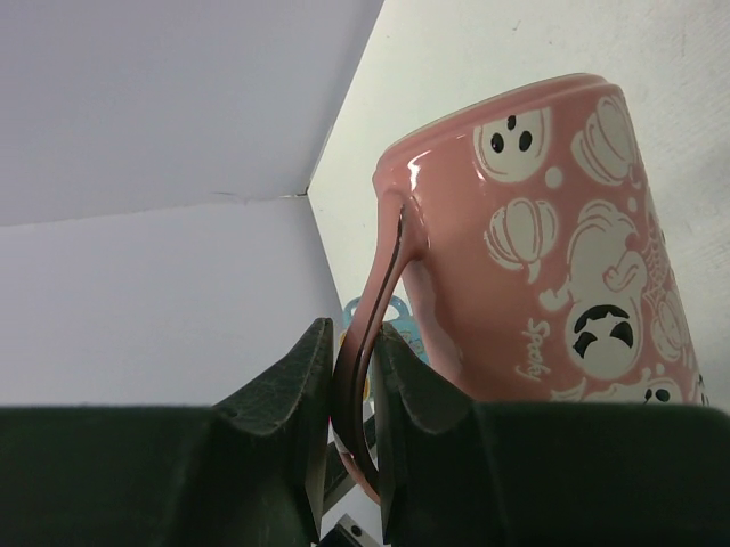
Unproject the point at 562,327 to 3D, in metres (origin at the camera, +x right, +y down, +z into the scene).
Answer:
(0.056, 0.016, 0.124)

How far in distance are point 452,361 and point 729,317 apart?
21.6 cm

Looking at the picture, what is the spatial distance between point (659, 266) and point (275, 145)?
0.728m

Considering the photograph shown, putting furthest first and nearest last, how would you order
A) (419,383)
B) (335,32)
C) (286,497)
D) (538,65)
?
(335,32)
(538,65)
(419,383)
(286,497)

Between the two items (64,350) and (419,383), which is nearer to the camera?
(419,383)

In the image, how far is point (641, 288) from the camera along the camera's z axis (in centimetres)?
12.5

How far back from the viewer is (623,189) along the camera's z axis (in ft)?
0.401

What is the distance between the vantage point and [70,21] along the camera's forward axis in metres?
0.470

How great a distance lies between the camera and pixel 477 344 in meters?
0.133

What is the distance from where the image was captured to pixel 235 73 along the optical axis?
1.987 ft

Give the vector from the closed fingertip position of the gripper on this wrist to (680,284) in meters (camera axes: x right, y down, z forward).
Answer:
(0.201, -0.011, 0.127)

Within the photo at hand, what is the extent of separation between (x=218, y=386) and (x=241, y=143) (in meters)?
0.412

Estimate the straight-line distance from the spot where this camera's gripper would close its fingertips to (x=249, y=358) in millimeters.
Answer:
688

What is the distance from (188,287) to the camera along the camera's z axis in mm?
806

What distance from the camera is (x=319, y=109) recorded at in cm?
72.9

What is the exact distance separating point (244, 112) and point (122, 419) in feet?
2.344

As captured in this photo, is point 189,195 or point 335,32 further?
point 189,195

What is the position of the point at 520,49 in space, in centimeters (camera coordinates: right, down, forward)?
(13.0, -18.3, 36.5)

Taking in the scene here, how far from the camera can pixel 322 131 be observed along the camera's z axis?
2.579 feet

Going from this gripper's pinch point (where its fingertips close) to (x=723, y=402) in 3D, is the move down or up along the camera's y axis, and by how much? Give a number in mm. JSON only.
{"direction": "down", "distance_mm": 59}

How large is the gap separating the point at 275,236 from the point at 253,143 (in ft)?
0.693

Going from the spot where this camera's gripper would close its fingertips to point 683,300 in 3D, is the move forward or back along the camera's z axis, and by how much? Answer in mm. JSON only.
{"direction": "forward", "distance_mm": 127}

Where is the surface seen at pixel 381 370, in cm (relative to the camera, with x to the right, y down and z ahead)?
(0.4, 2.2, 10.0)

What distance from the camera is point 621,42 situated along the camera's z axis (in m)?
0.289

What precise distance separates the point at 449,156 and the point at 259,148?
2.302ft

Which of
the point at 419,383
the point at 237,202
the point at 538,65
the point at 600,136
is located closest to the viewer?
the point at 419,383

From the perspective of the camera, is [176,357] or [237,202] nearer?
[176,357]
